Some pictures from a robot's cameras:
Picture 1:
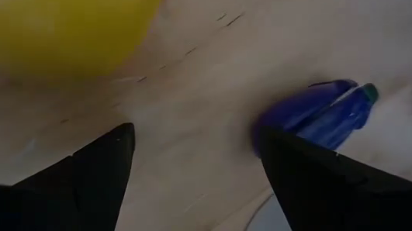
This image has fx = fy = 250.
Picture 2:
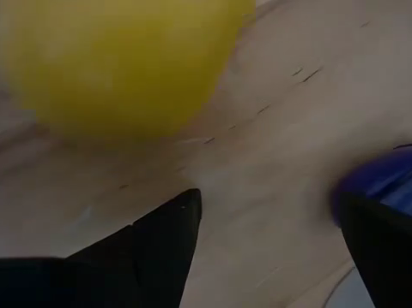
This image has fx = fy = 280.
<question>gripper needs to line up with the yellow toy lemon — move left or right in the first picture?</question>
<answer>Left</answer>
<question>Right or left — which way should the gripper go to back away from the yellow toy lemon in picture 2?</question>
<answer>Right</answer>
